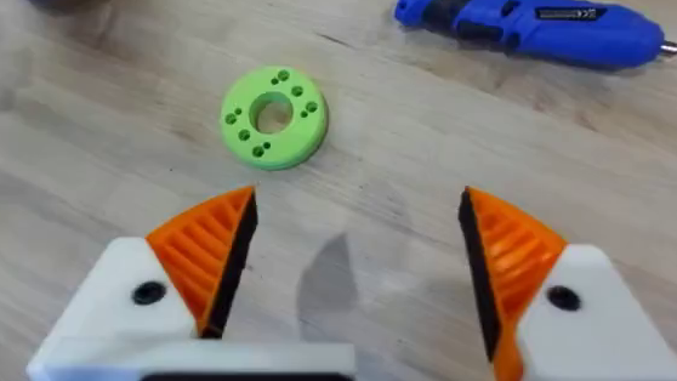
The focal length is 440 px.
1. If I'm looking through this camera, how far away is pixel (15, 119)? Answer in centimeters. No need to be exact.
approximately 43 cm
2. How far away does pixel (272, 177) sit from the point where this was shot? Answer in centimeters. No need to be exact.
approximately 38 cm
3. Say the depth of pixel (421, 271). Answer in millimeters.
approximately 351 mm
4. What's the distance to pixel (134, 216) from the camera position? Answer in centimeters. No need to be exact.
approximately 39 cm
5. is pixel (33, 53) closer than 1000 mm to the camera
yes
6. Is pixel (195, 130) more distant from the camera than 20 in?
no
